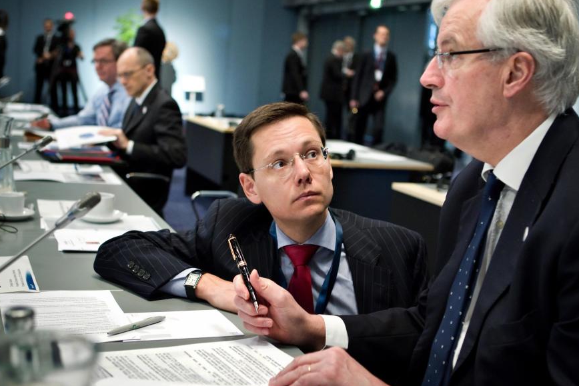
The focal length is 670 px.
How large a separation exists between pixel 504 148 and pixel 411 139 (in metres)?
9.14

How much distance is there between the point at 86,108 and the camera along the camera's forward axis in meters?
5.84

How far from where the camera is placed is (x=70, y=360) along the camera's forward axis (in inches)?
21.8

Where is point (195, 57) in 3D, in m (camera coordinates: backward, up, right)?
(-14.61, 2.97, -2.07)

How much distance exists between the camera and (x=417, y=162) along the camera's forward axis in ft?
16.8

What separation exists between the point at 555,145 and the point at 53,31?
13.4 metres

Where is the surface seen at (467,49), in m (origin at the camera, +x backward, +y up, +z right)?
(-1.34, 0.29, 0.36)

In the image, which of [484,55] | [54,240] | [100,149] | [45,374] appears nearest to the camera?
[45,374]

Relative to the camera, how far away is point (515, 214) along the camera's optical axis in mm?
1266

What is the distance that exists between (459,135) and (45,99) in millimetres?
13882

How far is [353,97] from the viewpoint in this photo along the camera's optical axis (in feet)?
33.8

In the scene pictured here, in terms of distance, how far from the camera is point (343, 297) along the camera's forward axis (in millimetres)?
1816

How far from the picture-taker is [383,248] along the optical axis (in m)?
1.88

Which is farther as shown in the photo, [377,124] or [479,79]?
[377,124]

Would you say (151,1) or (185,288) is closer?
(185,288)

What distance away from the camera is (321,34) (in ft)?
45.2

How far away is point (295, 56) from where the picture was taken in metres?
11.2

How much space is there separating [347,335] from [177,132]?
3.10 m

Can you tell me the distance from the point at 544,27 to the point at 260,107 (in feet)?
2.89

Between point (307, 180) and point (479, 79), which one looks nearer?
point (479, 79)

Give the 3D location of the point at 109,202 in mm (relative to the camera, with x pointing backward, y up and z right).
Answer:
(-2444, -34, -661)

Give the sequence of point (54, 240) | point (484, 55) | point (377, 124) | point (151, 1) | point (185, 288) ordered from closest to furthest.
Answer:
point (484, 55) → point (185, 288) → point (54, 240) → point (151, 1) → point (377, 124)

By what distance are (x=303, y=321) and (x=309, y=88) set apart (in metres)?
13.4
